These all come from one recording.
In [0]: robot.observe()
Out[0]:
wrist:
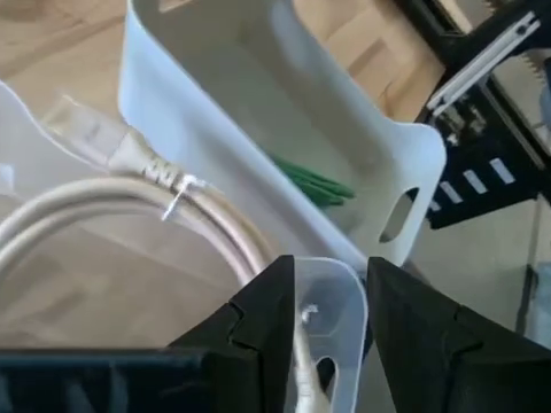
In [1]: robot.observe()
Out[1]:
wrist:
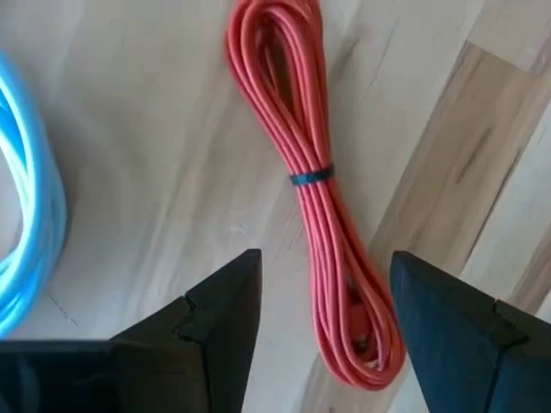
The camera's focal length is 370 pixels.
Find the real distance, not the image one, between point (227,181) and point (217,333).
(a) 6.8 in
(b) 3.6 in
(b) 3.6 in
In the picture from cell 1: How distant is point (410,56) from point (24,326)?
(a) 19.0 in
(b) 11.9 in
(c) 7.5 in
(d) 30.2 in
(c) 7.5 in
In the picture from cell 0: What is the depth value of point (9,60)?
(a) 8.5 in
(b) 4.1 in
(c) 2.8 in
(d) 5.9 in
(a) 8.5 in
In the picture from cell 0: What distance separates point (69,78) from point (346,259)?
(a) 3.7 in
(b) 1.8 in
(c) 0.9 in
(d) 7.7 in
(d) 7.7 in
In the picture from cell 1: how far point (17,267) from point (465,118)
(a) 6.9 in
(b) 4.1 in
(a) 6.9 in
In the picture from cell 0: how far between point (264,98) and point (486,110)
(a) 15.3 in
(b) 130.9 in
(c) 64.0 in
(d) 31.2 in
(a) 15.3 in
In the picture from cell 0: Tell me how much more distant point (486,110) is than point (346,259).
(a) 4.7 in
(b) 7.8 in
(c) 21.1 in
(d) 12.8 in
(d) 12.8 in
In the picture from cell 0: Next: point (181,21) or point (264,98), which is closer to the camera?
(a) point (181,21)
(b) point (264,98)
(a) point (181,21)
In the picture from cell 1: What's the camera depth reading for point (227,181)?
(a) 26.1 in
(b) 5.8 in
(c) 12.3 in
(b) 5.8 in
